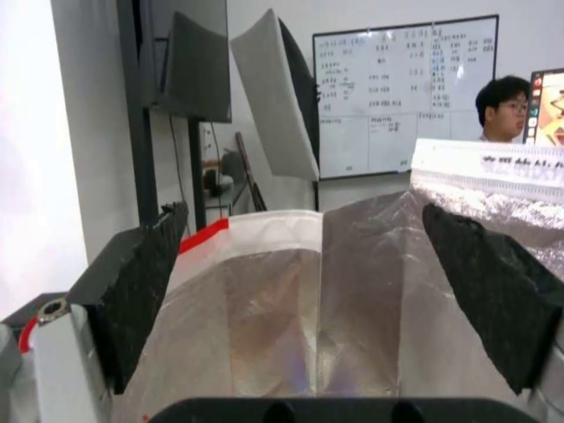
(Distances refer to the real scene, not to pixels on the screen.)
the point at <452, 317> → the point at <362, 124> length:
259.0 cm
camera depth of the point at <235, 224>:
27.7 cm
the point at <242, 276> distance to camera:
28.2 cm
